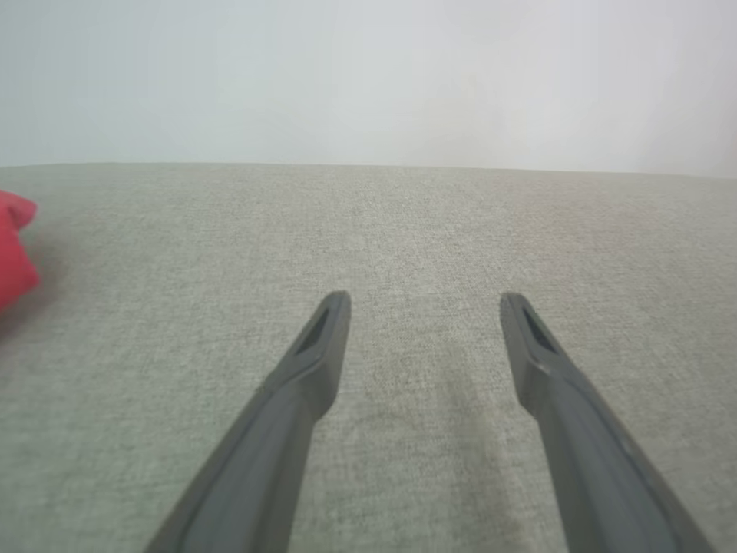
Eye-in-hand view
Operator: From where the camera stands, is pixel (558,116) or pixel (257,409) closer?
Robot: Pixel (257,409).
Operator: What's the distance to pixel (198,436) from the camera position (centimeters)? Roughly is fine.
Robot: 11 centimetres.
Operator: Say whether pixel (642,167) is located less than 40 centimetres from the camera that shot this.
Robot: No.
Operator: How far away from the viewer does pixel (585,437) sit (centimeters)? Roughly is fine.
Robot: 6 centimetres.
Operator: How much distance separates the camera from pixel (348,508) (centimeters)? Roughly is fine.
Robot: 10 centimetres.
